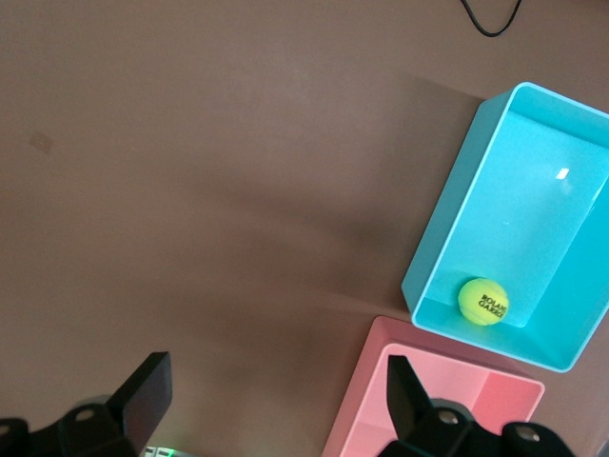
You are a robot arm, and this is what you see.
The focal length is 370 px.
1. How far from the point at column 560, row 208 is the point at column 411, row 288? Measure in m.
0.261 meters
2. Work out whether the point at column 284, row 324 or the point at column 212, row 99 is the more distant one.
the point at column 284, row 324
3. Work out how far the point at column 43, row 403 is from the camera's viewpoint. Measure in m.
0.628 meters
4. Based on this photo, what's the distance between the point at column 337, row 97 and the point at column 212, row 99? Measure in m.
0.172 meters
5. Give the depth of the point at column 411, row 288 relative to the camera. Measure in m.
0.524 meters
